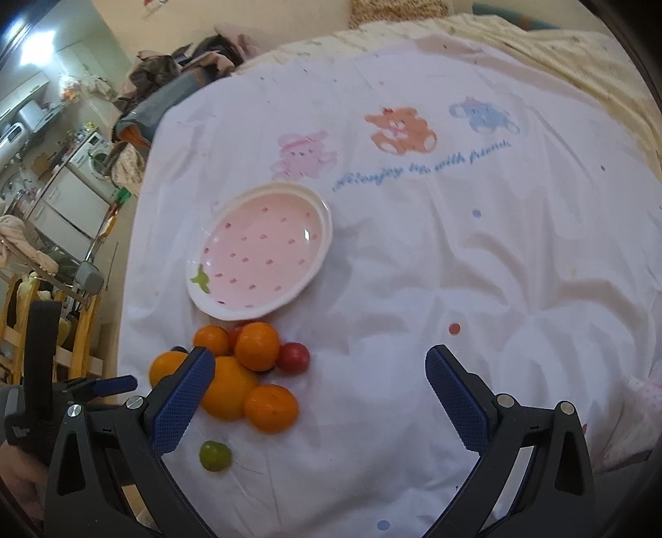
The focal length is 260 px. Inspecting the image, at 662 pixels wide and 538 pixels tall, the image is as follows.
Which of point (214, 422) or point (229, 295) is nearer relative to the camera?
point (214, 422)

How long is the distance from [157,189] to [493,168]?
57.7 cm

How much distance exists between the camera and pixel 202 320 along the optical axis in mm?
280

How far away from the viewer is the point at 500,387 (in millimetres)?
150

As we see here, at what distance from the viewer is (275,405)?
7.13 inches

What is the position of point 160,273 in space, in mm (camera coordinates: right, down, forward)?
(-239, -3, 326)

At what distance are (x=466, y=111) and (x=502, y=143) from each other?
0.109 meters

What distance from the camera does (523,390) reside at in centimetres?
13.9

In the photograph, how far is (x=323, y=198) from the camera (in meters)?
0.318

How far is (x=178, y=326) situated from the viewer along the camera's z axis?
280 mm

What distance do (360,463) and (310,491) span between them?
0.163ft

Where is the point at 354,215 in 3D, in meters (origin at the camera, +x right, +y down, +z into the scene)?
(0.039, -0.069, 0.288)

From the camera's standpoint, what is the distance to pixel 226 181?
40.2cm

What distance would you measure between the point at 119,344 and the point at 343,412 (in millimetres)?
398

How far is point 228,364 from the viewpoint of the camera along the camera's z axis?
0.690ft

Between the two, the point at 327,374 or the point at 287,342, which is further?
the point at 287,342

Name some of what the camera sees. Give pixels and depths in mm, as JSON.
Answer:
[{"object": "pink strawberry plate", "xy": [319, 265], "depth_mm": 250}, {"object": "small green fruit", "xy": [214, 455], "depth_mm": 172}]

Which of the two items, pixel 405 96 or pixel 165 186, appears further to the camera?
pixel 165 186
